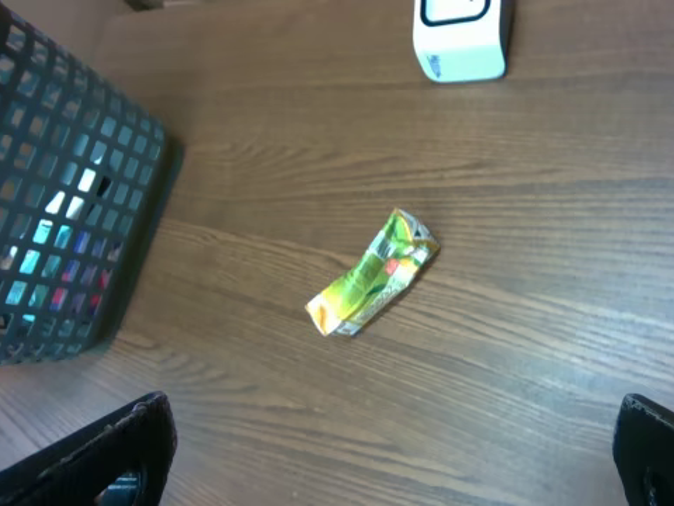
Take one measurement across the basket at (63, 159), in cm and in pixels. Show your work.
Real span ≈ 36.3 cm
Edge pixels: (64, 51), (64, 357)
Span in pixels = 357 − 51 = 306 px
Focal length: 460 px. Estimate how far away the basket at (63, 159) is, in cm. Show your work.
Distance = focal length × real span / span in pixels = 460 × 36.3 / 306 = 54.6 cm
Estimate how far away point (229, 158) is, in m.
0.626
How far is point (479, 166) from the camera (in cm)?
45.7
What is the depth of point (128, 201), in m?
0.602
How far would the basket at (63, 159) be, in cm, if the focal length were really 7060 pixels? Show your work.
Distance = focal length × real span / span in pixels = 7060 × 36.3 / 306 = 837.5 cm
